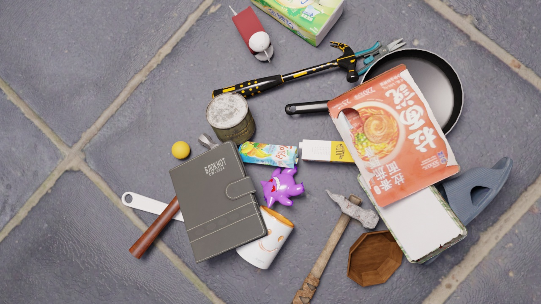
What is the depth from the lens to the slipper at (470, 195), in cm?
76.2
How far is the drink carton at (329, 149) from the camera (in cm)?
81.2
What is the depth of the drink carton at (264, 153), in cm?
82.3
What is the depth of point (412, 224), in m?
0.718
